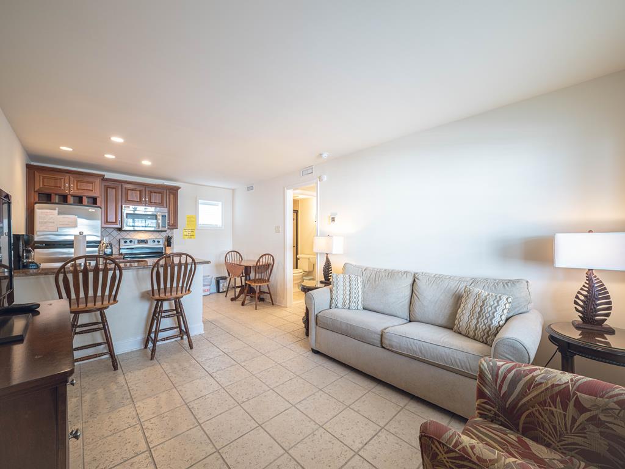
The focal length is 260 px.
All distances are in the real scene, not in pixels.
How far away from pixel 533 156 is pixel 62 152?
5.42 metres

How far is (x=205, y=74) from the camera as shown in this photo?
1870mm

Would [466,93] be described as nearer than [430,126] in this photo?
Yes

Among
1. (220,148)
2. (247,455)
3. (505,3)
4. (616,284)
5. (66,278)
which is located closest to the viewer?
(505,3)

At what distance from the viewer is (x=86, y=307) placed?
2.33 meters

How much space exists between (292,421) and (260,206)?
407 centimetres

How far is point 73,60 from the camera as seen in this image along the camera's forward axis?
1.71m

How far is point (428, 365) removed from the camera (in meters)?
2.00

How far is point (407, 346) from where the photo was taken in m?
2.10

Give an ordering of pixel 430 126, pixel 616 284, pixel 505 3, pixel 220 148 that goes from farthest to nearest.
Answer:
pixel 220 148, pixel 430 126, pixel 616 284, pixel 505 3

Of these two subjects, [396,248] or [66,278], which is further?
[396,248]

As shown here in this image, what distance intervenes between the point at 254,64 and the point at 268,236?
358cm

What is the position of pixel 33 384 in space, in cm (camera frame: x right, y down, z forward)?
(-81, 43, 76)

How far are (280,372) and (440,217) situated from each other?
2.23 meters

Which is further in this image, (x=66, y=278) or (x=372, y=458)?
(x=66, y=278)

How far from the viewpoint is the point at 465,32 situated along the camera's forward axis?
150 cm

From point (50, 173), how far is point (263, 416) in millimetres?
4521

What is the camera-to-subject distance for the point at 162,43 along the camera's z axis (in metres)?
1.57

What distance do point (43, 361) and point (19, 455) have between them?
0.86 feet

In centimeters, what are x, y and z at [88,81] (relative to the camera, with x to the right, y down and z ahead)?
(-165, -113, 194)

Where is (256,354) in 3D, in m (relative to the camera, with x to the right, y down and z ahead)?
(-0.60, 1.30, 2.84)

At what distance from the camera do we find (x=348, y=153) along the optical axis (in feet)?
12.0

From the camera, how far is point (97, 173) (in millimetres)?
4336
